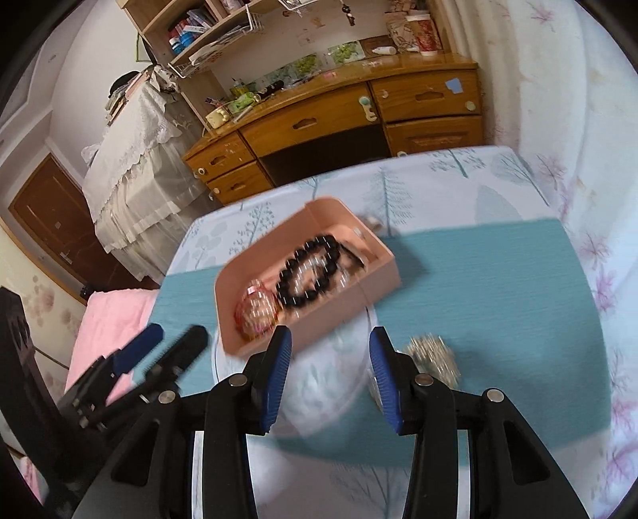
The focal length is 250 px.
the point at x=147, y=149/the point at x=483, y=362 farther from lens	The point at x=147, y=149
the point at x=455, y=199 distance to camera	25.9 cm
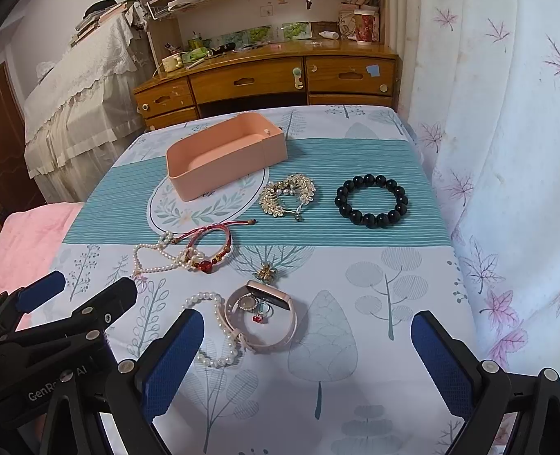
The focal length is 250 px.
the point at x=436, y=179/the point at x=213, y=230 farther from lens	The point at x=436, y=179
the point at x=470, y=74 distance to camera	28.9 cm
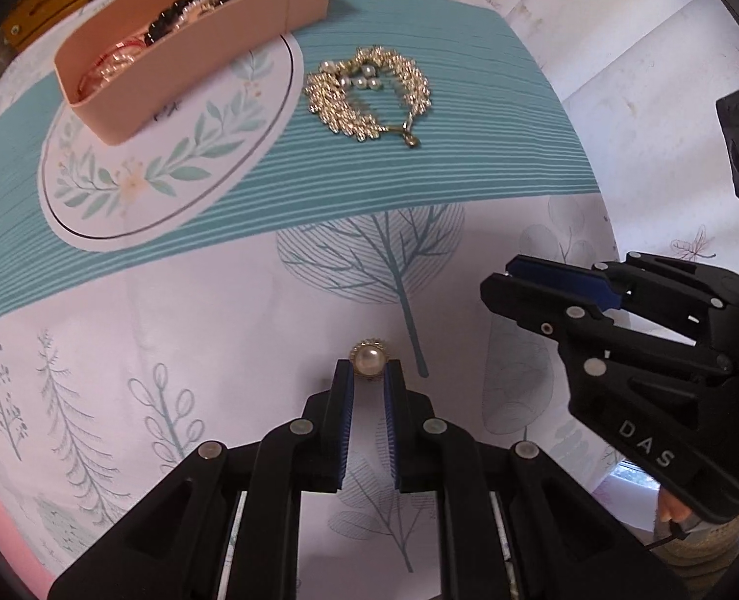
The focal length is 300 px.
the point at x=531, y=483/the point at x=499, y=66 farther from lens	The point at x=499, y=66
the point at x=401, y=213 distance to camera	14.7 cm
